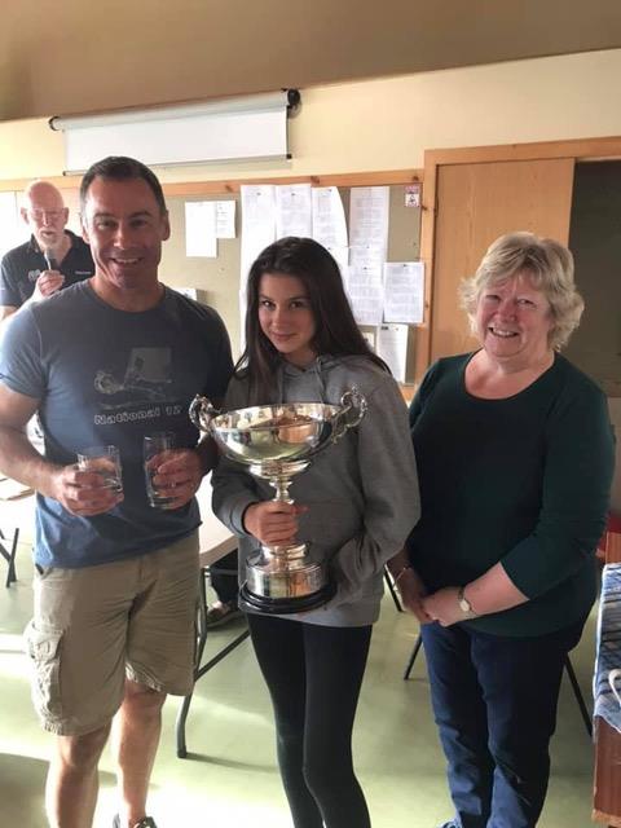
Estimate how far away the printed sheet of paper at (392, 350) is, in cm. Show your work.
Opposite edges: (401, 324), (398, 382)
Physical size ≈ 30.4 cm
Size in pixels = √((401 - 398)² + (382 - 324)²) = 58 px
Focal length ≈ 650 px
Distance = focal length · physical size / size in pixels = 650 · 30.4 / 58 = 340.7 cm
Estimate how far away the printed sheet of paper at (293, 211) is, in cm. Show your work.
Opposite edges: (293, 184), (293, 236)
Physical size ≈ 28.1 cm
Size in pixels = 236 - 184 = 52 px
Distance = focal length · physical size / size in pixels = 650 · 28.1 / 52 = 351.2 cm
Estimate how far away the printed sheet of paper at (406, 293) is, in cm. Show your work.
Opposite edges: (404, 262), (403, 324)
Physical size ≈ 32.1 cm
Size in pixels = √((404 - 403)² + (324 - 262)²) = 62 px
Distance = focal length · physical size / size in pixels = 650 · 32.1 / 62 = 336.5 cm
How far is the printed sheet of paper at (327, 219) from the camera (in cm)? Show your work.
Opposite edges: (327, 187), (331, 251)
Physical size ≈ 34.1 cm
Size in pixels = √((331 - 327)² + (251 - 187)²) = 64 px
Distance = focal length · physical size / size in pixels = 650 · 34.1 / 64 = 346.3 cm
